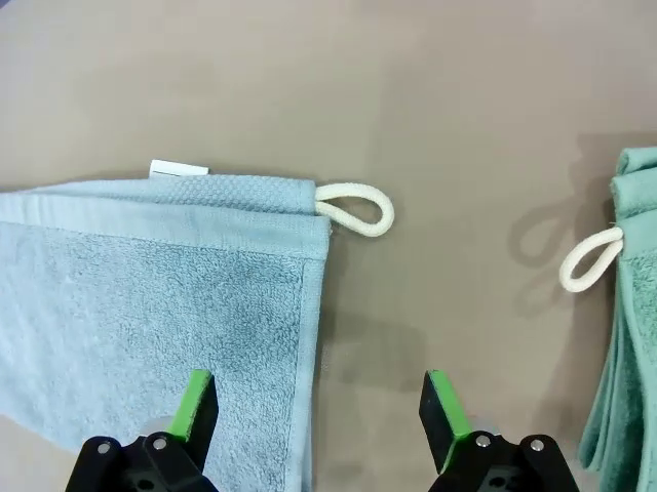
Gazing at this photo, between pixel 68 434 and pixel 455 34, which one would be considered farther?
pixel 68 434

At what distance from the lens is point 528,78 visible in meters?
0.12

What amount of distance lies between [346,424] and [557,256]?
122 millimetres

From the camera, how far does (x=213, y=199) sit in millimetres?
149

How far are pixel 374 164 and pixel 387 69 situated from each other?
0.04m

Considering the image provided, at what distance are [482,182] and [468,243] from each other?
25 mm

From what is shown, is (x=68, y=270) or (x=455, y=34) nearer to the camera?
(x=455, y=34)

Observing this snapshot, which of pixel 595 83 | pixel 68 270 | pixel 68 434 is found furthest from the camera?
pixel 68 434

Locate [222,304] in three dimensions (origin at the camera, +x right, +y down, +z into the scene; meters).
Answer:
(-0.048, 0.023, 0.159)

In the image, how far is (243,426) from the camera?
0.566ft

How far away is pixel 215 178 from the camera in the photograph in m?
0.15

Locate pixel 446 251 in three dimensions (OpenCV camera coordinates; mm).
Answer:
(46, 0, 142)

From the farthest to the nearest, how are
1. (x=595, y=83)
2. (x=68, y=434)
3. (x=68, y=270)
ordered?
(x=68, y=434) > (x=68, y=270) > (x=595, y=83)

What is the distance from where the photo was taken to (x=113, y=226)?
16.0 cm

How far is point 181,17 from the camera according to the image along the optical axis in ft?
0.46

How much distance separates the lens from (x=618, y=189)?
0.374 feet

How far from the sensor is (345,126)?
5.46 inches

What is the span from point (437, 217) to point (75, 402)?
0.25m

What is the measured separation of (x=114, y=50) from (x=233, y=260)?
126 millimetres

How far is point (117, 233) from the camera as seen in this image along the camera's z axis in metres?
0.16

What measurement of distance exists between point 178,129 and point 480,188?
0.426 ft

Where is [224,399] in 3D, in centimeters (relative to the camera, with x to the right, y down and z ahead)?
(-5.3, 7.3, 17.1)

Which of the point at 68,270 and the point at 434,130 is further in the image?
the point at 68,270
